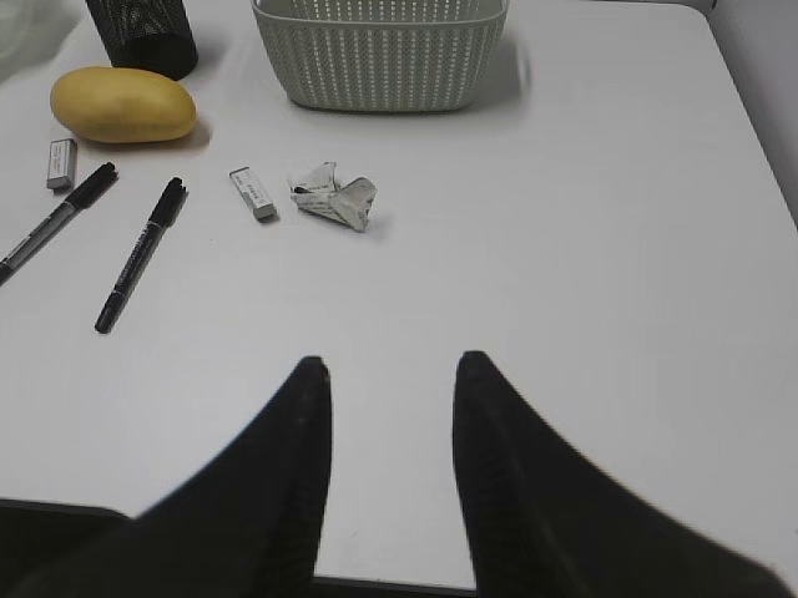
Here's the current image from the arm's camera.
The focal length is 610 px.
Relative to the gripper, how far over to the left or right is the basket at (342, 55)? [cm] Count right as positive. -3.4
Checking: how far is the black pen at (165, 212) from my camera right now? [cm] 45.3
How big a vertical shift, in the gripper frame, aims the gripper at the basket at (342, 55)? [cm] Count up as positive. +3.2
